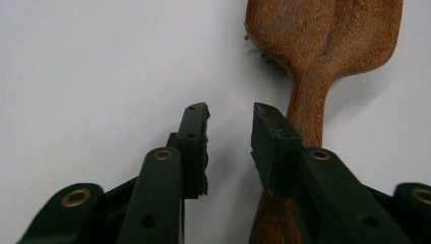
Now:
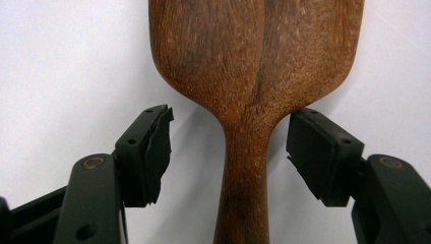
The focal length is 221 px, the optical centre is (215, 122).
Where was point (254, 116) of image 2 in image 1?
[321, 65]
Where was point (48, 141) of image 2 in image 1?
[129, 82]
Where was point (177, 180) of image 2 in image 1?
[232, 133]
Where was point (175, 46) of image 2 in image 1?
[268, 12]
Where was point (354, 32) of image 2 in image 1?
[396, 25]
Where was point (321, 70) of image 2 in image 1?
[373, 44]
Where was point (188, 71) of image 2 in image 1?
[275, 28]
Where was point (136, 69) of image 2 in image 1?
[215, 46]
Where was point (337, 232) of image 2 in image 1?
hidden
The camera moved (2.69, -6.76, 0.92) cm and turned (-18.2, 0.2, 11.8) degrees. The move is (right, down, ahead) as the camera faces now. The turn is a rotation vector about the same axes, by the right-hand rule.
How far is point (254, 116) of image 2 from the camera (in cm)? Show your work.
Match in image 1: (321, 65)
Lens distortion: small
With the camera's turn undone = (321, 65) rotated by (18.2, -0.2, -11.8) degrees = (314, -45)
Disparity in y = -45 - 116 = -161 px
Pixels from centre = -45 - 122 = -167 px
Depth = (focal length · move down - pixels from centre · move ahead) / disparity = (221 · (-6.76) - (-167) · 0.92) / (-161) = (-1493.96 - (-153.64)) / (-161) = -1340.32 / (-161) = 8.3 cm
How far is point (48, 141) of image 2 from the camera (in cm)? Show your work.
Match in image 1: (129, 82)
Lens distortion: small
With the camera's turn undone = (129, 82) rotated by (18.2, -0.2, -11.8) degrees = (104, 24)
Disparity in y = 24 - 141 = -117 px
Pixels from centre = 24 - 122 = -98 px
Depth = (focal length · move down - pixels from centre · move ahead) / disparity = (221 · (-6.76) - (-98) · 0.92) / (-117) = (-1493.96 - (-90.16)) / (-117) = -1403.8 / (-117) = 12.0 cm
